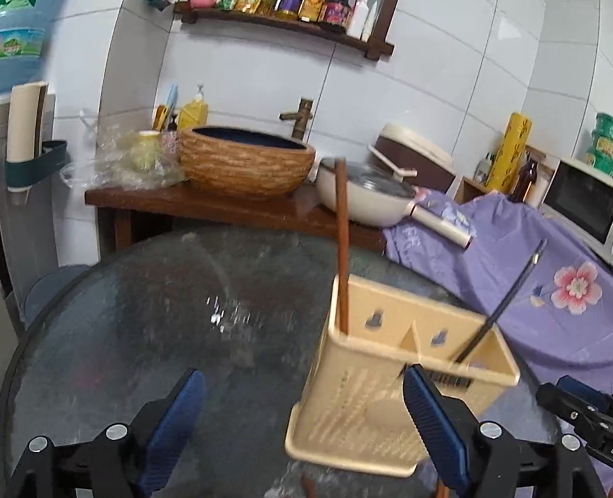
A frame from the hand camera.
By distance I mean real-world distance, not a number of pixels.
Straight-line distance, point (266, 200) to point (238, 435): 63.5cm.
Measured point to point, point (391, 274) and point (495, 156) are 93.4cm apart.
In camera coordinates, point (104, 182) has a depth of 63.8cm.
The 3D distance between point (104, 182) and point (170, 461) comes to 77.3cm.
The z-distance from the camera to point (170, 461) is 6.8cm.
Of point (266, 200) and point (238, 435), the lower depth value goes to point (238, 435).
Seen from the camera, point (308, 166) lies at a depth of 81.0cm.
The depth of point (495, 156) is 111.0cm.
